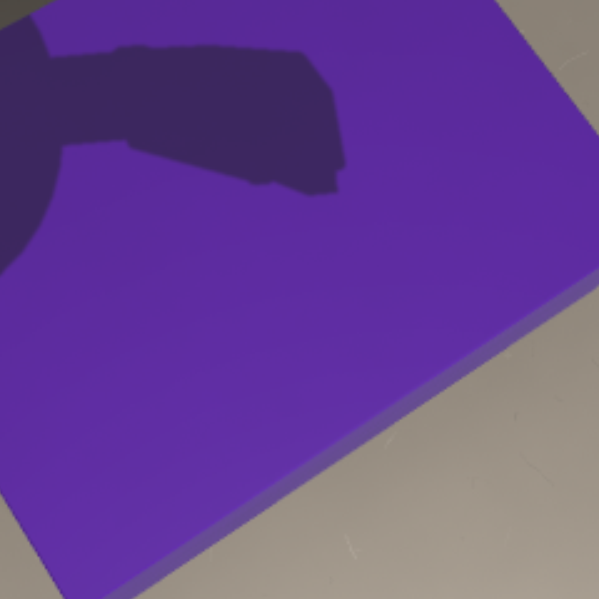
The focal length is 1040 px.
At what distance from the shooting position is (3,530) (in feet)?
1.181

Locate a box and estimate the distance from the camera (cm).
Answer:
[223,218], 31.4 cm

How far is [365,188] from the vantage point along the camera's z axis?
0.318 metres

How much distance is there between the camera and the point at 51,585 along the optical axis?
355mm

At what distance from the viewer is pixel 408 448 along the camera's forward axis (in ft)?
1.217

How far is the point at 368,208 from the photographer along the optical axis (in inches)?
12.46

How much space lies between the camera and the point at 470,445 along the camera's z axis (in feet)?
1.220

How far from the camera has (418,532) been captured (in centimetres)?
36.3

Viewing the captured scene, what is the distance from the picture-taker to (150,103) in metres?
0.324
